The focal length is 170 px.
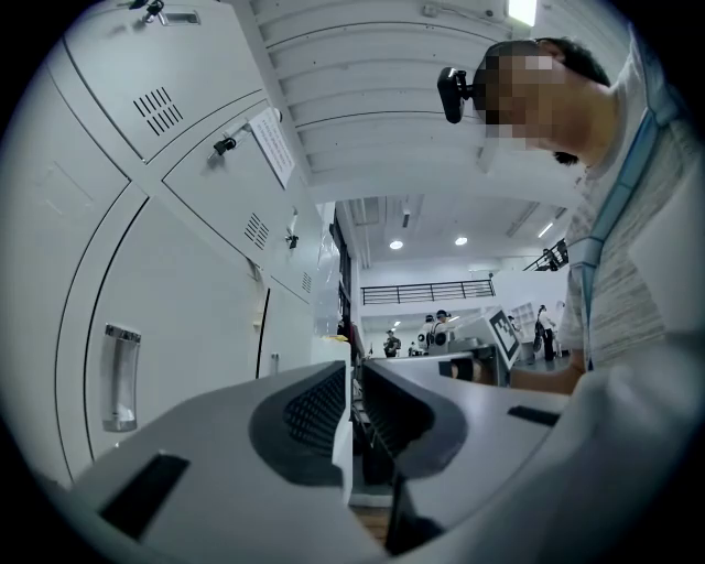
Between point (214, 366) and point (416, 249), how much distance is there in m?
6.495

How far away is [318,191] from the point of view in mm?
1506

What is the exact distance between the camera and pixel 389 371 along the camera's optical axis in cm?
9.0

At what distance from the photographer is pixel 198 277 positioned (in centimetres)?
19.3

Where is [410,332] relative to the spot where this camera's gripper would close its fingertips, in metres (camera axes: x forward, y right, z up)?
(5.819, 2.106, -1.810)

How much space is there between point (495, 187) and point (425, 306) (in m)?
5.121

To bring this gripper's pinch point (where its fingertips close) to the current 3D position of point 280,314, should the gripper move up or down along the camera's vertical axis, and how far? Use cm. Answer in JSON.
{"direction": "down", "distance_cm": 3.1}

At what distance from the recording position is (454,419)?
0.145 feet

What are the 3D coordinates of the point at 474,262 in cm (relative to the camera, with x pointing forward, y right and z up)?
(594.9, 492.8, 81.1)

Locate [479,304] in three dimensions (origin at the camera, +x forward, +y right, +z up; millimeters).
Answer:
(5543, 4874, -859)

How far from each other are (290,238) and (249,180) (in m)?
0.204

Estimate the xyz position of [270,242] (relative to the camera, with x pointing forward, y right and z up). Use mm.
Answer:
(389, -210, 100)

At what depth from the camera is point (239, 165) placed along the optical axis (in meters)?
0.262

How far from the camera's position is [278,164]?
0.403 meters

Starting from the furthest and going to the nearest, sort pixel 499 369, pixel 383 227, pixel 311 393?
1. pixel 383 227
2. pixel 499 369
3. pixel 311 393

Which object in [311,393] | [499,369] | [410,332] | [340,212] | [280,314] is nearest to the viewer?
[311,393]

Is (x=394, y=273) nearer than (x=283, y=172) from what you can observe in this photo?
No

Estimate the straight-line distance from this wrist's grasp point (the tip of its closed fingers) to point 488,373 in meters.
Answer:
0.132

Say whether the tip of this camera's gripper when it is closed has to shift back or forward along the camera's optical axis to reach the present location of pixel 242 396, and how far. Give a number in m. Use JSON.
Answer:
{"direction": "back", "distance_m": 0.053}

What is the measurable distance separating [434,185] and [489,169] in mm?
617

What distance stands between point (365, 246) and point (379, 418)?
599.1 centimetres

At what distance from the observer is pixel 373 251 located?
6.201m

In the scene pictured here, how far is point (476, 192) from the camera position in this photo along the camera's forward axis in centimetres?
137.0

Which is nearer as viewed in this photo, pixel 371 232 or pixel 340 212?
pixel 340 212

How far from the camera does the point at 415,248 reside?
5.936m

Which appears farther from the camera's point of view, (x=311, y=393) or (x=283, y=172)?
(x=283, y=172)

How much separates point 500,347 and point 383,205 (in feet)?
16.244
